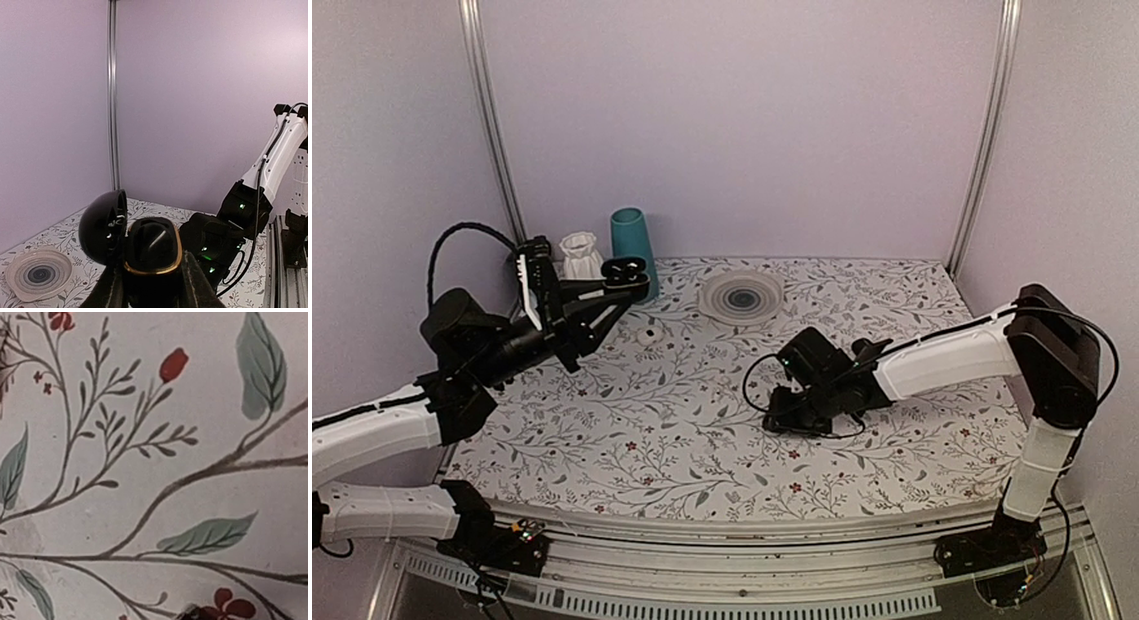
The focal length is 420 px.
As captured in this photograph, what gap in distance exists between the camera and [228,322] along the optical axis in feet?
0.32

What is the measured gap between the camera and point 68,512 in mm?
130

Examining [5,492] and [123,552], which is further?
[5,492]

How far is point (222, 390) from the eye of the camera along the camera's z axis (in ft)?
0.33

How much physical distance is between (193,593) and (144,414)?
0.05 m

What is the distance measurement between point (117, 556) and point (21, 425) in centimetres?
5.6

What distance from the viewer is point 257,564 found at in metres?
0.10

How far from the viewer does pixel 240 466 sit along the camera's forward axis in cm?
9.9

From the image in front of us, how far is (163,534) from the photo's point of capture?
0.11 metres

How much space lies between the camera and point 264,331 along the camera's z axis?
3.70 inches

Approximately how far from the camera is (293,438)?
9.2 centimetres

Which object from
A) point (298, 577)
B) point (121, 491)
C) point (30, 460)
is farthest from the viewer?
point (30, 460)

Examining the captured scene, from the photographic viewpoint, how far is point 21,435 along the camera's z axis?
14.0 centimetres

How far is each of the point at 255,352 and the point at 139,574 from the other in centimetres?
6.8

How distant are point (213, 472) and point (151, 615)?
4.6 cm

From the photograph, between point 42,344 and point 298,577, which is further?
point 42,344

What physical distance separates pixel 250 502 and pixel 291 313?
46 mm

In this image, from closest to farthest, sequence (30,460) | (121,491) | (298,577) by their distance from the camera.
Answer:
(298,577), (121,491), (30,460)

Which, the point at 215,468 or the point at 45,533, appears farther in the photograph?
the point at 45,533

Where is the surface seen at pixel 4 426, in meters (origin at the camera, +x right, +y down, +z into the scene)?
(-0.054, -0.014, 0.145)

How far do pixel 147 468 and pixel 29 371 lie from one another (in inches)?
2.27

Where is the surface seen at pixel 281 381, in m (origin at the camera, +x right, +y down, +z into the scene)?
(0.029, -0.020, 0.093)

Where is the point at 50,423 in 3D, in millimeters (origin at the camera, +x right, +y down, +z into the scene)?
(-33, -14, 132)
